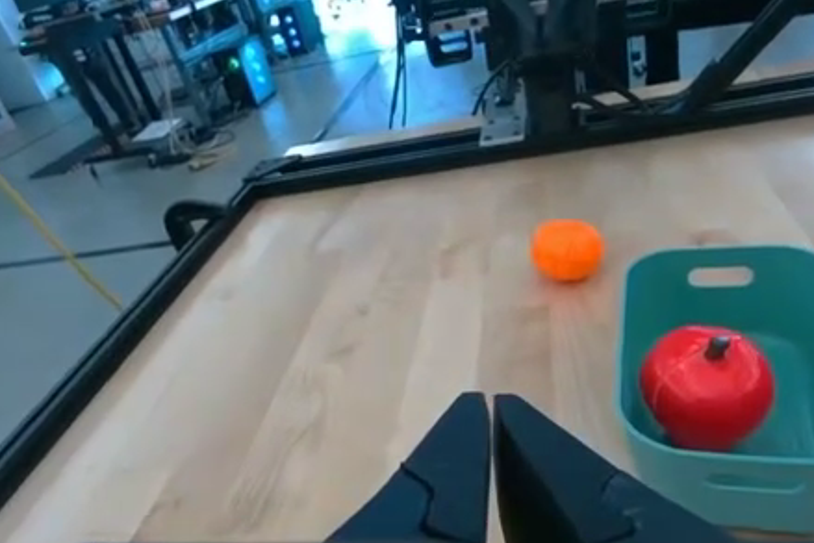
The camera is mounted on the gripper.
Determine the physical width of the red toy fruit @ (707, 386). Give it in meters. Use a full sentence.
The estimated width of the red toy fruit @ (707, 386) is 0.054 m.

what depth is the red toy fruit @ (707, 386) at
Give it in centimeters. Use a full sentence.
In this image, the depth of the red toy fruit @ (707, 386) is roughly 26.0 cm.

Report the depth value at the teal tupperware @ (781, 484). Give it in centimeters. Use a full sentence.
The teal tupperware @ (781, 484) sits 22.7 cm from the camera.

